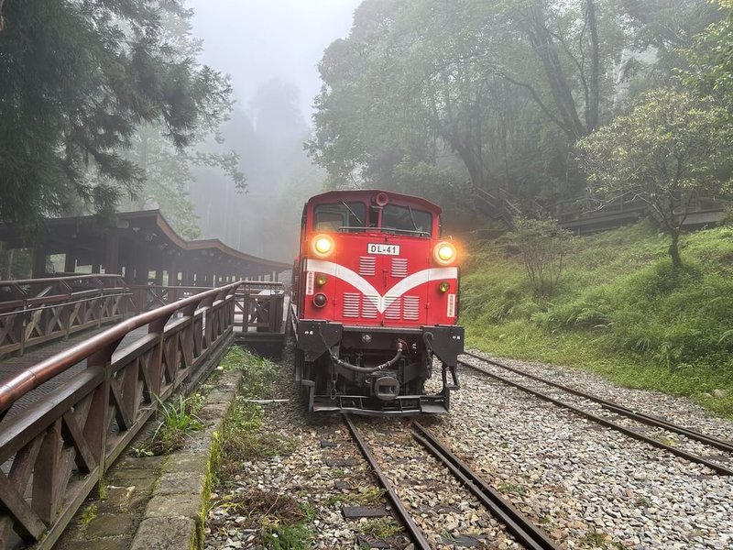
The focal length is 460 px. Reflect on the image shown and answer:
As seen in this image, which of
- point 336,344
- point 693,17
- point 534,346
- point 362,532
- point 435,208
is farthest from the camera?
point 693,17

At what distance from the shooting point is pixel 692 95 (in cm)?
1066

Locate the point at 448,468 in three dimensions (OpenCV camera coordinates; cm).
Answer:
(78, 184, 437)

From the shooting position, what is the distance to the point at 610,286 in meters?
12.6

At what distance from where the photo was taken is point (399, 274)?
239 inches

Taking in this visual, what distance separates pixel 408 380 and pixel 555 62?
19763 mm

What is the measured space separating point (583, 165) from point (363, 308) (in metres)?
12.3

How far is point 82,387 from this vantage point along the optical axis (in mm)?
2428

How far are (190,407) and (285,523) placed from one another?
1.77 m

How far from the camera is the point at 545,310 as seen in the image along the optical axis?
45.2 feet

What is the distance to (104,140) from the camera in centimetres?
1245

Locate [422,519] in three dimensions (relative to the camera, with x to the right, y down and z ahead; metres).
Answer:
(0.42, 1.82, 3.44)

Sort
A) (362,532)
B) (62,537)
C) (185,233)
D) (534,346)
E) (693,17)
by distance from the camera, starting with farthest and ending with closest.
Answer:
(185,233)
(693,17)
(534,346)
(362,532)
(62,537)

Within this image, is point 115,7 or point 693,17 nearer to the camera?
point 115,7

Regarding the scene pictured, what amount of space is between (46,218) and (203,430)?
29.9 ft

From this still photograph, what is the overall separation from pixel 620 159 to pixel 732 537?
10.1m

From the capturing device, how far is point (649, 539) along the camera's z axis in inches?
131

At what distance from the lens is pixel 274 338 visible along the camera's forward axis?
34.3 feet

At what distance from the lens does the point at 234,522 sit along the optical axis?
3.26 m

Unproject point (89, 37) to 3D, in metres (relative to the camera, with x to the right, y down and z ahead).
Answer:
(-5.44, -4.67, 9.05)

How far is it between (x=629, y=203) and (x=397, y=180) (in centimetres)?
1341

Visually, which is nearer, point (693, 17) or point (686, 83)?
point (686, 83)

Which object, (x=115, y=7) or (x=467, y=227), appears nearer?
(x=115, y=7)
